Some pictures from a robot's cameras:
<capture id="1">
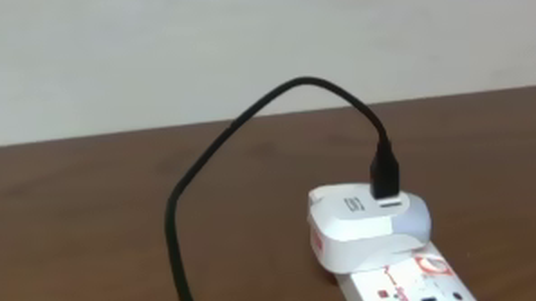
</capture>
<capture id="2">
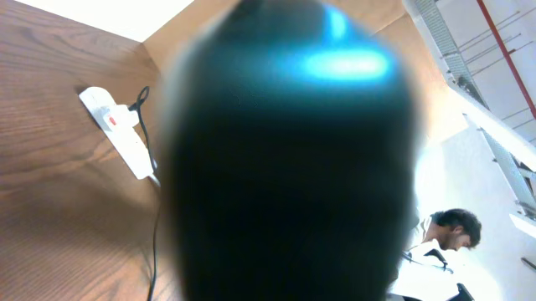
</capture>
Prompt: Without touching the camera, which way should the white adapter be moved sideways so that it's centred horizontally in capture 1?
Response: left

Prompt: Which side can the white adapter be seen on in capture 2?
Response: left

